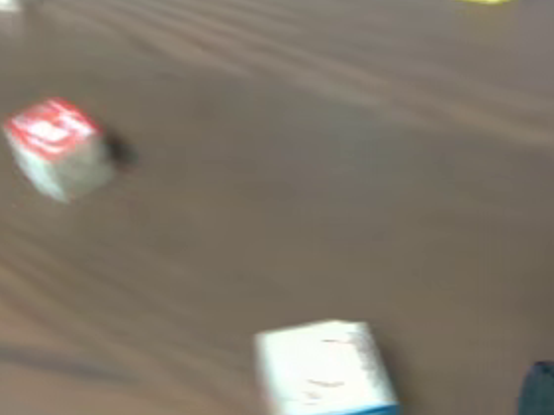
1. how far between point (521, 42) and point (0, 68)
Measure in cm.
Close to 29.8 cm.
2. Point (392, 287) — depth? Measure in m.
The depth is 0.267 m.
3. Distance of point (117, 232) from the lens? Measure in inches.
11.2 in from the camera.
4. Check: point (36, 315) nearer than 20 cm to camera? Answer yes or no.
no
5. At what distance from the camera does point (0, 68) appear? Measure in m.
About 0.364 m from the camera.
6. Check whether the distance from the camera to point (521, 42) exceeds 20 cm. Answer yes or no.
yes
